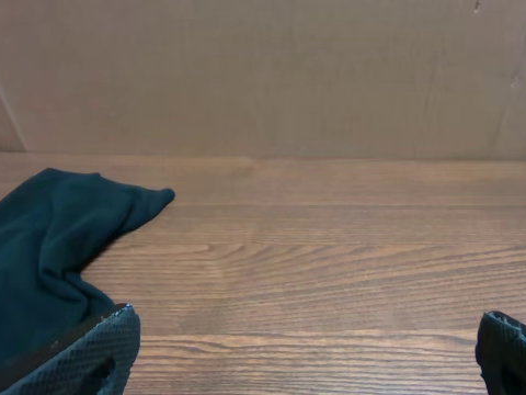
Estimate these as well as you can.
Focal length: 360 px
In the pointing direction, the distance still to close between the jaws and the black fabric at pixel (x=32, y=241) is 23 centimeters.
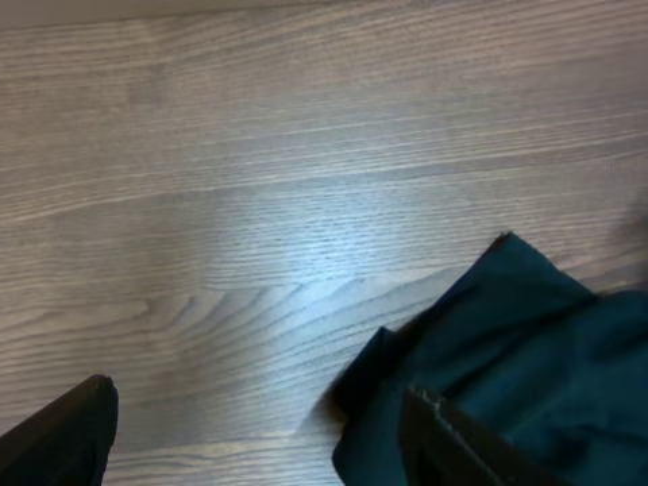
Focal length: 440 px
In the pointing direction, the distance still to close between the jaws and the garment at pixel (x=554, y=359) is 21 centimeters.
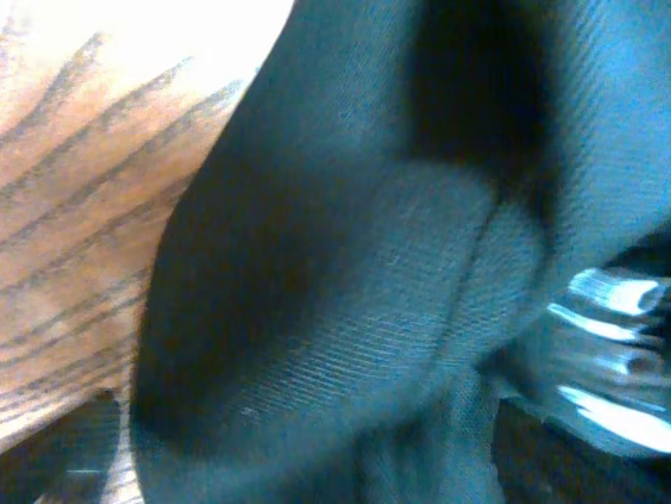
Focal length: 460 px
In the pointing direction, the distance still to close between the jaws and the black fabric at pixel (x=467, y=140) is 3 centimeters.
